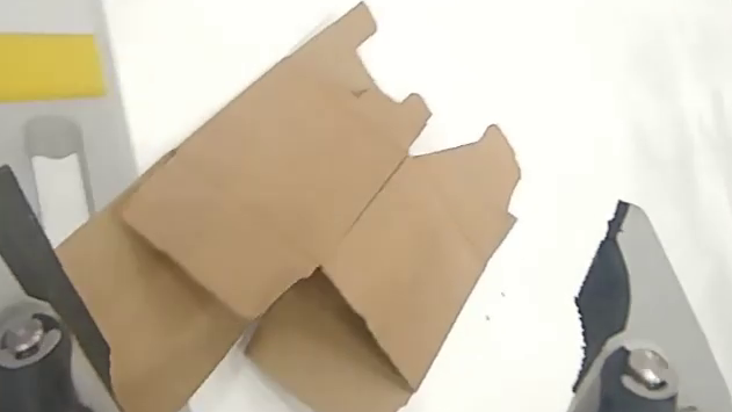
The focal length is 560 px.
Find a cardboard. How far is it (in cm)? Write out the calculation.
Pixel: (296, 214)
Edge pixels: (193, 134), (409, 395)
Span in pixels = sqrt((409 - 193)**2 + (395 - 134)**2) = 339 px
True span ~ 15.2 cm
Distance = focal length * true span / span in pixels = 560 * 15.2 / 339 = 25.1 cm
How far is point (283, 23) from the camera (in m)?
0.269
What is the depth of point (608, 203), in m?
0.481
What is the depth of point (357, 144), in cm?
26.9
